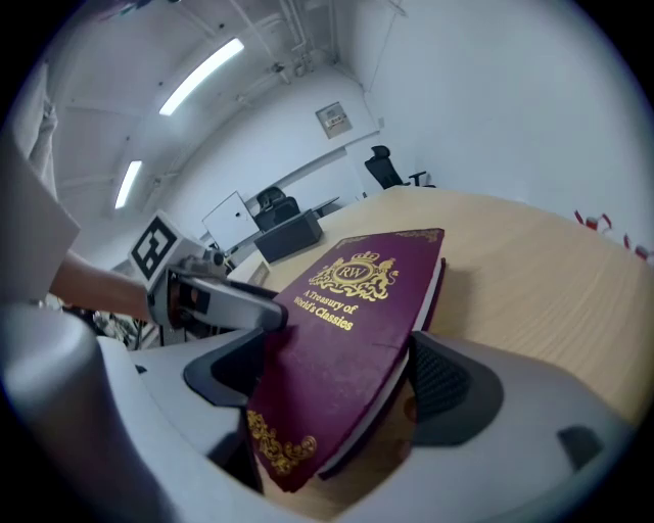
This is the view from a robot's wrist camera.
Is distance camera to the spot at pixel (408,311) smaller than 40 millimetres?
no
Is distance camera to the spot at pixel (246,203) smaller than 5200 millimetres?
yes
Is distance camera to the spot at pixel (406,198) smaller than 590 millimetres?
yes
